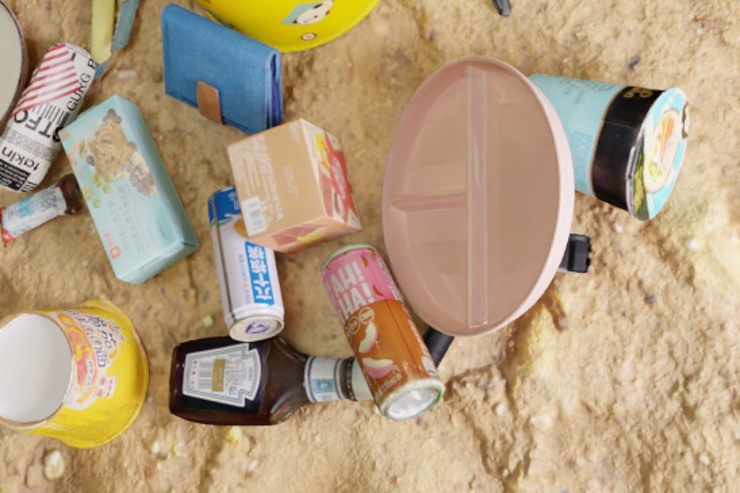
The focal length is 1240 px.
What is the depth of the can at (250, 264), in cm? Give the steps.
Opposite edges: (229, 186), (257, 341)
Physical size ≈ 14.3 cm
Apparent size = √((257 − 229)² + (341 − 186)²) = 158 px
Distance = focal length × physical size / apparent size = 1240 × 14.3 / 158 = 112.2 cm
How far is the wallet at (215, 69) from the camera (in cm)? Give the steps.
Opposite edges: (162, 48), (283, 100)
Physical size ≈ 12.6 cm
Apparent size = √((283 − 162)² + (100 − 48)²) = 132 px
Distance = focal length × physical size / apparent size = 1240 × 12.6 / 132 = 118.4 cm
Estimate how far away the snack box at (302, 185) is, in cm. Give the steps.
Opposite edges: (275, 126), (306, 246)
Physical size ≈ 11.2 cm
Apparent size = √((306 − 275)² + (246 − 126)²) = 124 px
Distance = focal length × physical size / apparent size = 1240 × 11.2 / 124 = 112.0 cm
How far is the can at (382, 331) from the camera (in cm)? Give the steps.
Opposite edges: (343, 247), (418, 416)
Physical size ≈ 15.6 cm
Apparent size = √((418 − 343)² + (416 − 247)²) = 185 px
Distance = focal length × physical size / apparent size = 1240 × 15.6 / 185 = 104.6 cm
